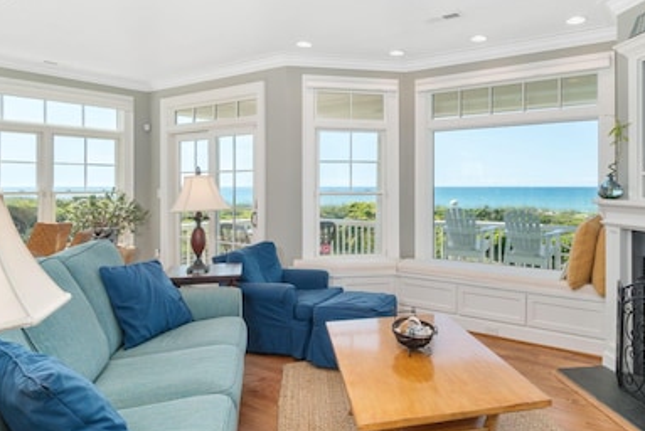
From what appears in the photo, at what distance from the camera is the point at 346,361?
2544mm

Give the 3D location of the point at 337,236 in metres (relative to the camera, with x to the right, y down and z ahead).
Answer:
(0.19, 0.21, 5.05)

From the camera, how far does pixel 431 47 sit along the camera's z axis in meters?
4.27

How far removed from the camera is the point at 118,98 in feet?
20.1

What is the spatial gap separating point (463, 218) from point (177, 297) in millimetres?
2715

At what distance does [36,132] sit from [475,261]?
16.1ft

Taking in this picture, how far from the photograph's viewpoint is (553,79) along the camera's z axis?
384cm

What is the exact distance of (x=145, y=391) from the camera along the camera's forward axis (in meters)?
2.28

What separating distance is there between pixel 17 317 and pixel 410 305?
4064 mm

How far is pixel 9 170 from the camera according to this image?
5611 mm

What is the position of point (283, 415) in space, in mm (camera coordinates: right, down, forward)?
(-194, 1157, 2974)

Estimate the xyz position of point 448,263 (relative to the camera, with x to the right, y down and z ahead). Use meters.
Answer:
(1.29, 0.48, 4.68)

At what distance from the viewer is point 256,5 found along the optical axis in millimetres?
3467

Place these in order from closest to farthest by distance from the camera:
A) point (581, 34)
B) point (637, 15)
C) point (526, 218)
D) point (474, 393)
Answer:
point (474, 393) → point (637, 15) → point (581, 34) → point (526, 218)

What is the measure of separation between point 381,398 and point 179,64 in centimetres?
447

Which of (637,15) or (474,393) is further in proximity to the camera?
(637,15)

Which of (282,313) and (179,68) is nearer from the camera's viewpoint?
(282,313)

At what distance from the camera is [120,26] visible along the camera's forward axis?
414 centimetres

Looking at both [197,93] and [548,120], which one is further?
[197,93]

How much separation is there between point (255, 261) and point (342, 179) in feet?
4.36

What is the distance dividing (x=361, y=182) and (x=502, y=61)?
6.13ft

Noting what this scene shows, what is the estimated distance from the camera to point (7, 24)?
426 cm

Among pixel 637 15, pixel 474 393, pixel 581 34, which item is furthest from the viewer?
pixel 581 34
